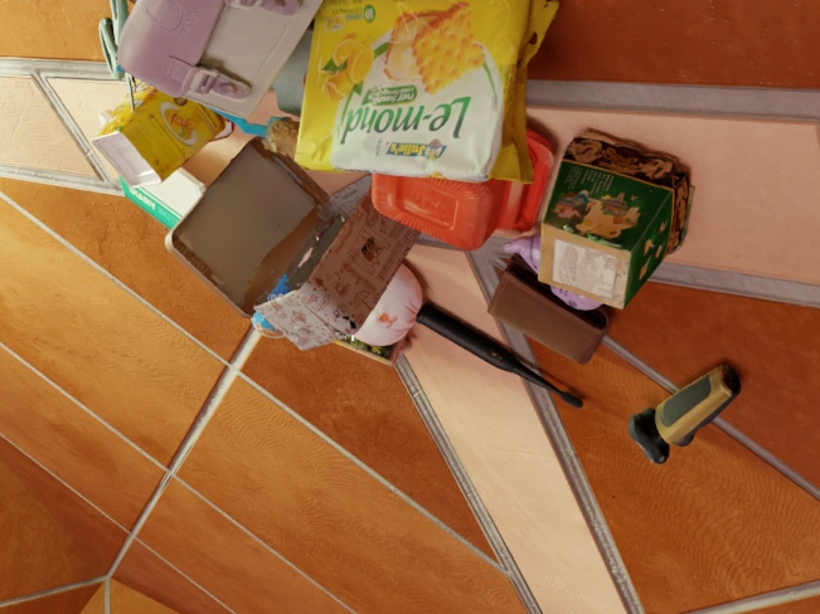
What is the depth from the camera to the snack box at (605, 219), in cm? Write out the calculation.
Edge pixels: (635, 142), (586, 297)
True size parallel to the image plane: about 14.0 cm
Apparent size = sqrt((635 - 586)^2 + (297 - 142)^2) = 163 px
Focal length: about 1160 px
Distance = focal length * true size / apparent size = 1160 * 14.0 / 163 = 99.6 cm
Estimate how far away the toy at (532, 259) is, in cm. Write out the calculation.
Edge pixels: (517, 237), (597, 308)
True size parallel to the image plane: about 10.4 cm
Apparent size = sqrt((597 - 517)^2 + (308 - 237)^2) = 107 px
Distance = focal length * true size / apparent size = 1160 * 10.4 / 107 = 112.7 cm
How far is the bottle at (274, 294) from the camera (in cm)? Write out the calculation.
Edge pixels: (282, 273), (271, 337)
True size parallel to the image plane: about 8.2 cm
Apparent size = sqrt((282 - 271)^2 + (337 - 273)^2) = 65 px
Distance = focal length * true size / apparent size = 1160 * 8.2 / 65 = 146.3 cm
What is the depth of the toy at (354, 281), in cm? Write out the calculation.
Edge pixels: (286, 298), (423, 298)
True size parallel to the image plane: about 16.0 cm
Apparent size = 423 - 286 = 137 px
Distance = focal length * true size / apparent size = 1160 * 16.0 / 137 = 135.5 cm
